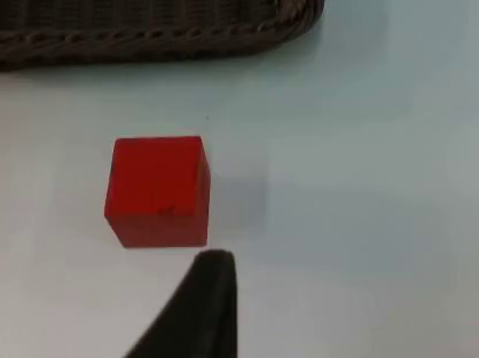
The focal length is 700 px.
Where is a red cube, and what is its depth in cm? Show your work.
Location: (158, 193)
Opposite edges: (156, 139), (158, 246)
Size in pixels = sqrt((158 - 156)^2 + (246 - 139)^2) = 107 px
Actual size ≈ 6.2 cm
Depth = focal length * actual size / size in pixels = 700 * 6.2 / 107 = 40.6 cm
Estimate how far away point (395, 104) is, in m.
0.451
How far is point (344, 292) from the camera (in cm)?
38.5
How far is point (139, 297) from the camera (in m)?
0.393
